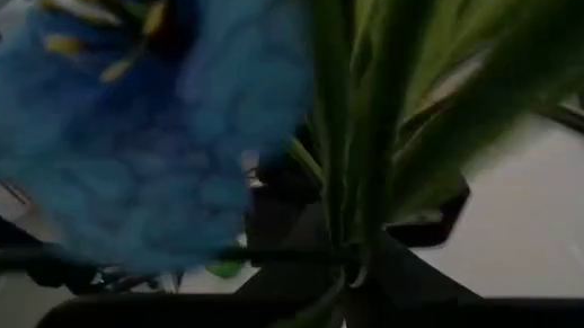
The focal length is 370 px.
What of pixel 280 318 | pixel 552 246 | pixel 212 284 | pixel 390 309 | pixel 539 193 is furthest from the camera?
pixel 212 284

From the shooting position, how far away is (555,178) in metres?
0.482

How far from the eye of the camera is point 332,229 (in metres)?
0.087

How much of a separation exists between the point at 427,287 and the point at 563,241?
46.0 cm

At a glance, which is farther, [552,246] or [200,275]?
[200,275]

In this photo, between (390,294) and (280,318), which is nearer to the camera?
(280,318)

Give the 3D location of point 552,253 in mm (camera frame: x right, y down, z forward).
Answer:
(296, 101, 407)

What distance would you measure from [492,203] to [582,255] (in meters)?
0.128

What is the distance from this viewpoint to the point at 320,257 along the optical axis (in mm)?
72

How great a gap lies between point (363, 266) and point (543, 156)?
22.63 inches

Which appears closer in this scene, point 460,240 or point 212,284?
point 460,240

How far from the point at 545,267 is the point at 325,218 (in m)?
0.423

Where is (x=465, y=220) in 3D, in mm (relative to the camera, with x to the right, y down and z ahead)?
(242, 79, 507)

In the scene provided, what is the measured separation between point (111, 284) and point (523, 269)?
2.700ft

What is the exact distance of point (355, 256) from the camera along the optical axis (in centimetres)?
7.8

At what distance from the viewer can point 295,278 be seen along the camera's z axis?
0.063m

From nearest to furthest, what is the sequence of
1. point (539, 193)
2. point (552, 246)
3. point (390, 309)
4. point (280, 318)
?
point (280, 318) < point (390, 309) < point (552, 246) < point (539, 193)

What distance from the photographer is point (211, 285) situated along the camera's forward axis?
0.680m

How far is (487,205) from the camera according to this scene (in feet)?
1.656

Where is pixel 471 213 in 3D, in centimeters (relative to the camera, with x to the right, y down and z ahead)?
(25.3, 7.0, 51.0)

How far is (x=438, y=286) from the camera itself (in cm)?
6.1

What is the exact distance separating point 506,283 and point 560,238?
85 mm

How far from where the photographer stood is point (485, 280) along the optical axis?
1.393ft
